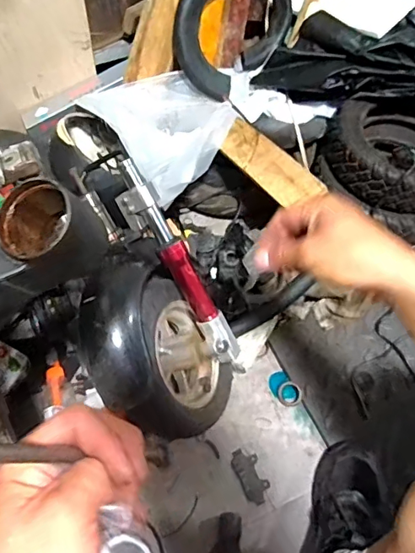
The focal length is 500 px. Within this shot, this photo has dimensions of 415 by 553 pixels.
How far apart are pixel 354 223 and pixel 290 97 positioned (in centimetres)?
57.5

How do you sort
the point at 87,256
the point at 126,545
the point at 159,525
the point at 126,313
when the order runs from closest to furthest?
the point at 126,545 < the point at 87,256 < the point at 126,313 < the point at 159,525

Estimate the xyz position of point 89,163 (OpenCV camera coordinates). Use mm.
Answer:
(-204, -195, 819)

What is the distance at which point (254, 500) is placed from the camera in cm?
83.9

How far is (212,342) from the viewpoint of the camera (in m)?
0.769

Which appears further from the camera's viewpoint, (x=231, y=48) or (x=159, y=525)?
(x=231, y=48)

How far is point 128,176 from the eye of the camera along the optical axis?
2.285 ft

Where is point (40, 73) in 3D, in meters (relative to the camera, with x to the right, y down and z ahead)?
(-0.333, -0.406, 0.928)

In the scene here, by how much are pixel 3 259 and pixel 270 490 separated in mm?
690

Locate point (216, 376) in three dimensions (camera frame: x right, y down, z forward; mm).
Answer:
(9, 159, 834)

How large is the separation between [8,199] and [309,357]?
0.717m

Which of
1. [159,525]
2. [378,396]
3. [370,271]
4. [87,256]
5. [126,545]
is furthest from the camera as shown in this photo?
[378,396]

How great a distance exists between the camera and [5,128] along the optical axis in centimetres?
96.2

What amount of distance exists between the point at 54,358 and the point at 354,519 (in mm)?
529

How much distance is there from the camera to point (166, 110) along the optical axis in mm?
953

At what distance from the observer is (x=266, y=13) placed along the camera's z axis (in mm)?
993

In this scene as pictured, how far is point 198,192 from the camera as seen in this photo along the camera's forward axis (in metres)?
1.015

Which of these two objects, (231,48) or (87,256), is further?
(231,48)

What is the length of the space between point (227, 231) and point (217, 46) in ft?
1.197

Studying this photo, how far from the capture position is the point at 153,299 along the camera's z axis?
74.7 cm

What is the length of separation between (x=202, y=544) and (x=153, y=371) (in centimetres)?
30.0

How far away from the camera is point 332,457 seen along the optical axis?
33.29 inches

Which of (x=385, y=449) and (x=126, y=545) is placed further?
(x=385, y=449)
